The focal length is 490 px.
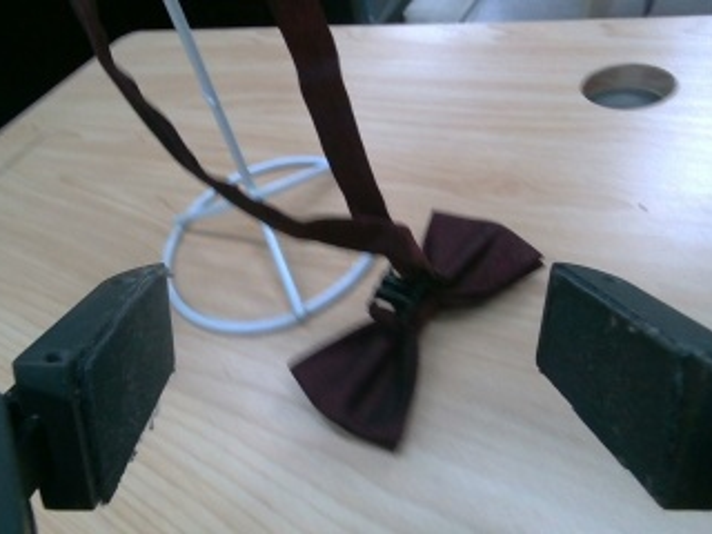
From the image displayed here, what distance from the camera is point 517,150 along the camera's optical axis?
0.933 ft

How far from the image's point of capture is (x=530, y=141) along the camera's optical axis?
287mm

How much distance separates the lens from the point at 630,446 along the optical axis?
0.078 meters

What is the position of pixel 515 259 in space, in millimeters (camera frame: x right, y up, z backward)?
(71, 3, -223)

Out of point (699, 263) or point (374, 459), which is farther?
point (699, 263)

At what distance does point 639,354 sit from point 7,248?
1.311ft

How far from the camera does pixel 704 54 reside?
30.5 cm

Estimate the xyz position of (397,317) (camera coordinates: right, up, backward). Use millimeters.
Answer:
(17, -22, -211)

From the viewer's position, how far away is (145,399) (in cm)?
8.2

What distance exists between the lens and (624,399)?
0.258 feet

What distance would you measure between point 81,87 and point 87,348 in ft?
1.831

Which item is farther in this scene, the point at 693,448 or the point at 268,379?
the point at 268,379

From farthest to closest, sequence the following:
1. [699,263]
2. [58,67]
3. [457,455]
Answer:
[58,67], [699,263], [457,455]

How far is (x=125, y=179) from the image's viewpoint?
360mm

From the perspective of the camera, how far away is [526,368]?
0.203 metres

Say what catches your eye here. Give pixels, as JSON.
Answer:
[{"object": "bow tie", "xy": [381, 374]}]

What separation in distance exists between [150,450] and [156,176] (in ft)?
0.704

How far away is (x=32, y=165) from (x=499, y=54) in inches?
15.91
